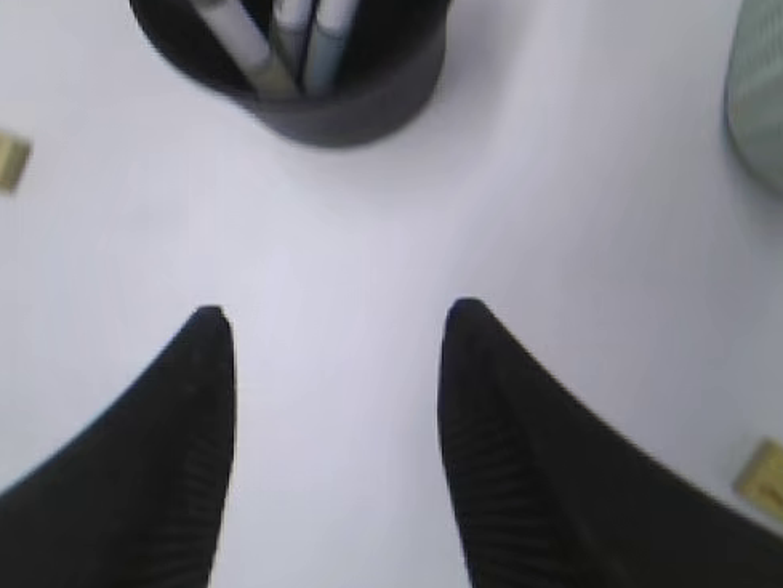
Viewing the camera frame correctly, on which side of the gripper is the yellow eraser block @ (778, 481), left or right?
right
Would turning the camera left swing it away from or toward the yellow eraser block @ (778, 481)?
away from
